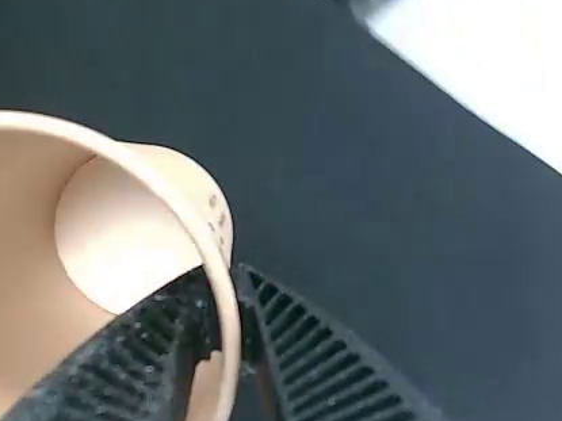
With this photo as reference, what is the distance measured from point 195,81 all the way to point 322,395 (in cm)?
30.7

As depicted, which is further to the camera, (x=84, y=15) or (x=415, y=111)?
(x=415, y=111)

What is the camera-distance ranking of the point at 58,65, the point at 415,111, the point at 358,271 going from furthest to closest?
the point at 415,111 → the point at 358,271 → the point at 58,65

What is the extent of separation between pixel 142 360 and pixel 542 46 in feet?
2.82

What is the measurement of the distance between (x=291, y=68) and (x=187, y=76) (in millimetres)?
81

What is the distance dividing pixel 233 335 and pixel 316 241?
0.873ft

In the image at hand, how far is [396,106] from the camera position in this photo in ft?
1.52

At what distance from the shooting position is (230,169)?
0.37 metres

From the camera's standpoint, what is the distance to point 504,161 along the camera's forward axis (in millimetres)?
510

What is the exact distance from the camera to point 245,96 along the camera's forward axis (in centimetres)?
39.1

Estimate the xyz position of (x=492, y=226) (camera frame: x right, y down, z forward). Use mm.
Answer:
(162, 12, 476)

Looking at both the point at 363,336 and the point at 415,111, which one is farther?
the point at 415,111

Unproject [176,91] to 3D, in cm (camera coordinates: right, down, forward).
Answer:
(-6.2, -7.1, 36.6)

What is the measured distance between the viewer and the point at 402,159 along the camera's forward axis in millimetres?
447

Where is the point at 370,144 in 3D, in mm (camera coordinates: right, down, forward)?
(63, -47, 436)

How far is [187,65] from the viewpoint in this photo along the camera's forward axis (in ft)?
1.23

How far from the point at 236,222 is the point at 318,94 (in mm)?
124

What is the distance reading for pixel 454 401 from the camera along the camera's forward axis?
40.4 cm

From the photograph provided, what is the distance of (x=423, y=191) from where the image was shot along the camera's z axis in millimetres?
448

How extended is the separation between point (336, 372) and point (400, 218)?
339 mm

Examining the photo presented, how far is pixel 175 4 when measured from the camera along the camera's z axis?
38.7 cm

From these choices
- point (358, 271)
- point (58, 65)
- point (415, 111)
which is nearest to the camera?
point (58, 65)

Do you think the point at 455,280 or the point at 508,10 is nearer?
the point at 455,280
